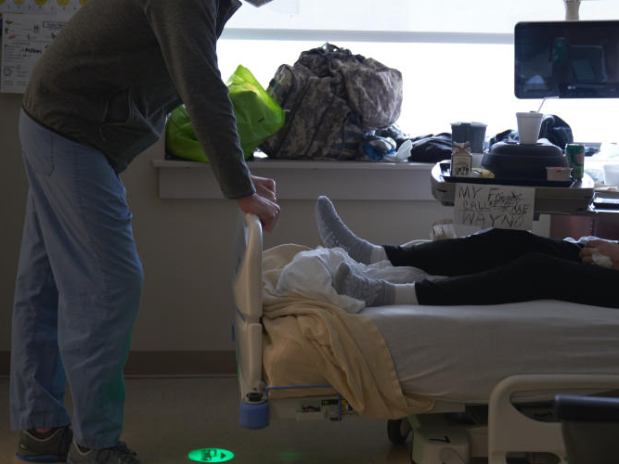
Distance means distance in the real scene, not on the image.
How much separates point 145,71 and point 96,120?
184 mm

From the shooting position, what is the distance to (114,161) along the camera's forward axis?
7.56 feet

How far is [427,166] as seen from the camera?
130 inches

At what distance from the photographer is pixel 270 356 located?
2028 millimetres

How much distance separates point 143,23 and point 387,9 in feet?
5.09

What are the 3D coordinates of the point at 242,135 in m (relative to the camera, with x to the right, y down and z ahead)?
(-0.25, -0.35, 3.10)

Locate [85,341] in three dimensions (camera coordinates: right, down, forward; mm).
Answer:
(-589, 289, 2244)

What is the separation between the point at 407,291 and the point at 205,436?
0.93 metres

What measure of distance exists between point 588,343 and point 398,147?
1599 millimetres

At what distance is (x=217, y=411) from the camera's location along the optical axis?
2.99 metres

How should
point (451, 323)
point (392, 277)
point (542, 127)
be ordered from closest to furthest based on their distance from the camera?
point (451, 323), point (392, 277), point (542, 127)

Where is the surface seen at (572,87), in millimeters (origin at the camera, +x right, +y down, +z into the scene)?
(792, -435, 2528)

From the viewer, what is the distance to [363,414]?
79.7 inches

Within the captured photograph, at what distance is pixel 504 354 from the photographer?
201 centimetres

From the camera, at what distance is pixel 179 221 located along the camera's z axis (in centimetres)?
333

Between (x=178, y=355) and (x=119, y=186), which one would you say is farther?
(x=178, y=355)

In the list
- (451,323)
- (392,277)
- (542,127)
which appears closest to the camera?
(451,323)

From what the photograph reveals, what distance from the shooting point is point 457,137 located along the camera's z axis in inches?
109

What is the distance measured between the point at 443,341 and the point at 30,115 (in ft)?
4.04

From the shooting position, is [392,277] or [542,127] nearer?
[392,277]

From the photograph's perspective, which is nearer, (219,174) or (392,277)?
(219,174)

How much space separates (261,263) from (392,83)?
150cm

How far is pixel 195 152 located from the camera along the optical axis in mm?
3200
